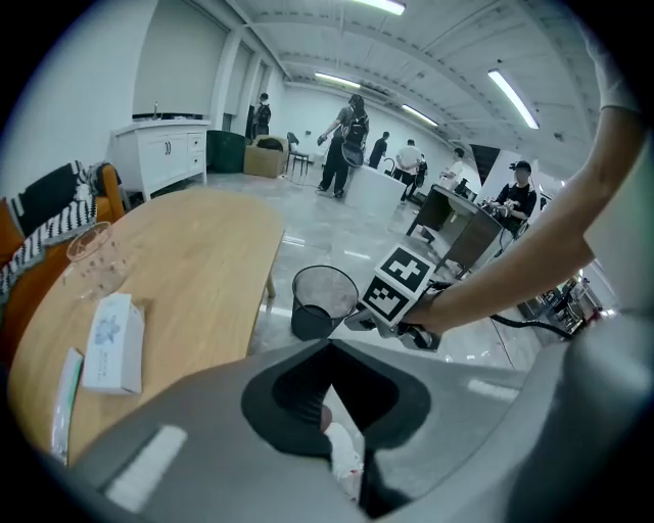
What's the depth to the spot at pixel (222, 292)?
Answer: 0.20 meters
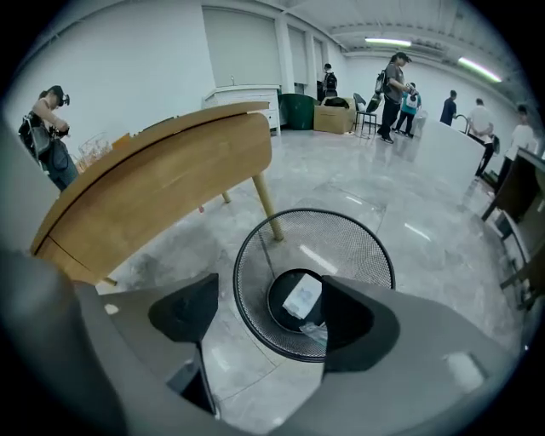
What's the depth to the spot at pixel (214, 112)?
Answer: 0.13 meters
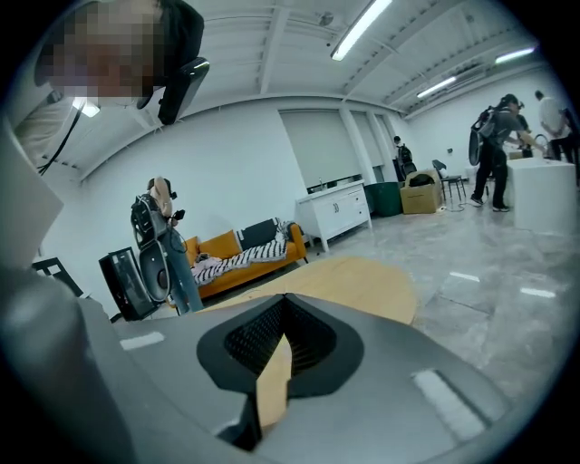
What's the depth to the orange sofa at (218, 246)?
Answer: 1.69 meters
